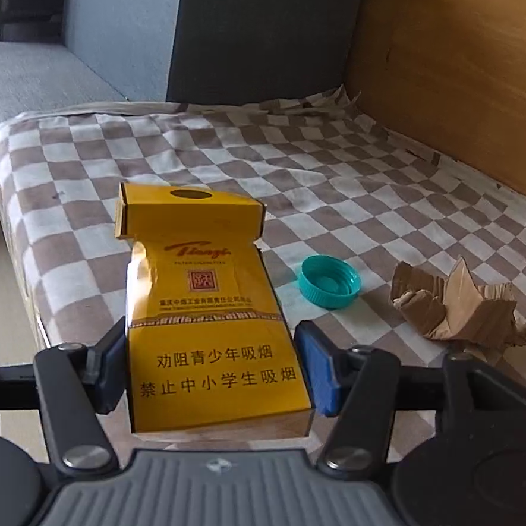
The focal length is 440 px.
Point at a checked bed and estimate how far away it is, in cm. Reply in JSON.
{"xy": [337, 172], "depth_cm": 56.1}
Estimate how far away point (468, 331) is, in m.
0.28
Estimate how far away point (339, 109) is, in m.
0.77
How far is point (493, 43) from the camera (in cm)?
52.8
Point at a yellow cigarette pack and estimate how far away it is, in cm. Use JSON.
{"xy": [210, 329], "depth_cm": 13.3}
